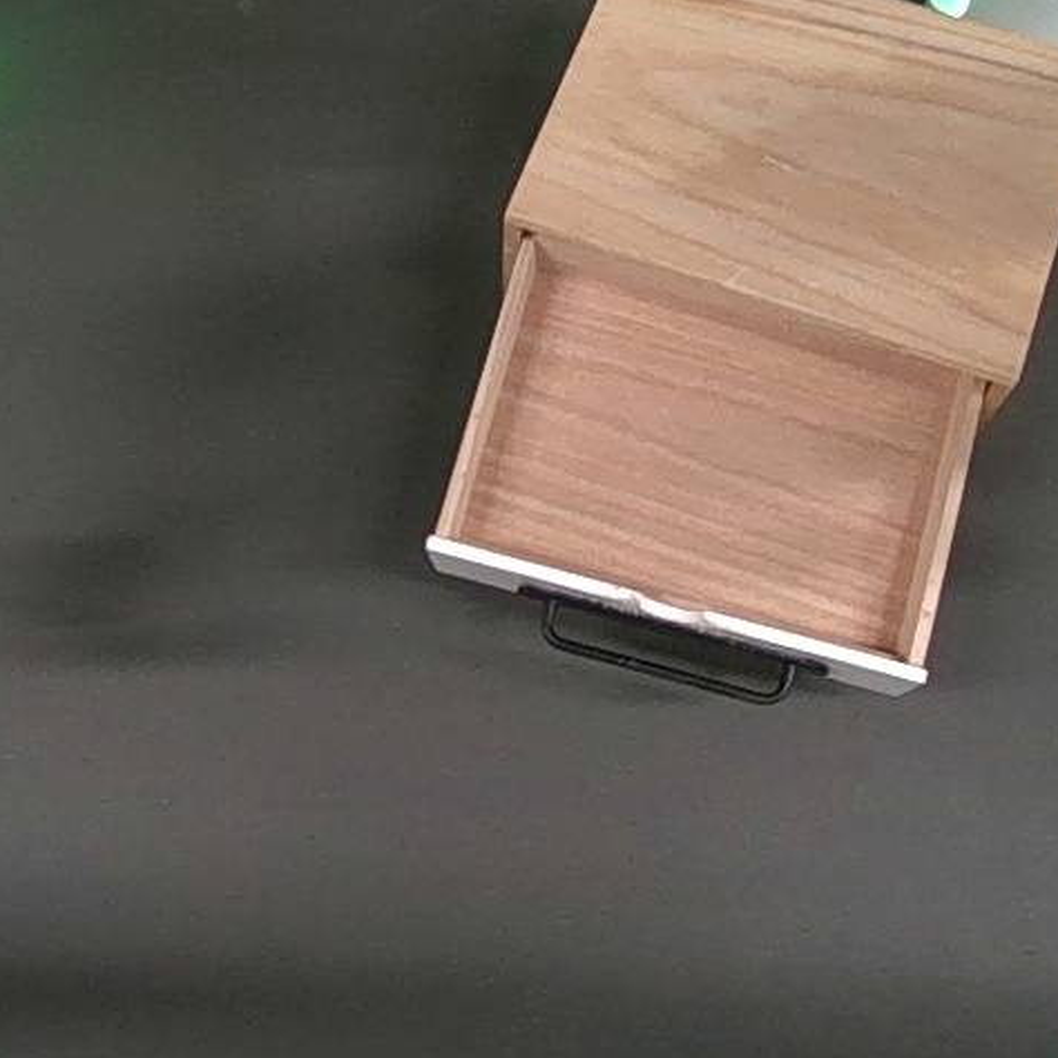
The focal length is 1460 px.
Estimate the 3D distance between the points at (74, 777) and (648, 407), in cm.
48.8
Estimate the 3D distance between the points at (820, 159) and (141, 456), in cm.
54.6
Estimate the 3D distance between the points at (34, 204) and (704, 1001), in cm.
81.6
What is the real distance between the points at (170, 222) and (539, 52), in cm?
34.5
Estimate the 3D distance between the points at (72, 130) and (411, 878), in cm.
69.1
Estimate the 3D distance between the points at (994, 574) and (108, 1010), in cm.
70.7
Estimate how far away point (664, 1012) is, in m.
0.982
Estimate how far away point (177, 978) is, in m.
1.001
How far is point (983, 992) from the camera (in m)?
0.973
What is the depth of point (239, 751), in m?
1.057
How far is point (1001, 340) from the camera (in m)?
0.911
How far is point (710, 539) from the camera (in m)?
0.984
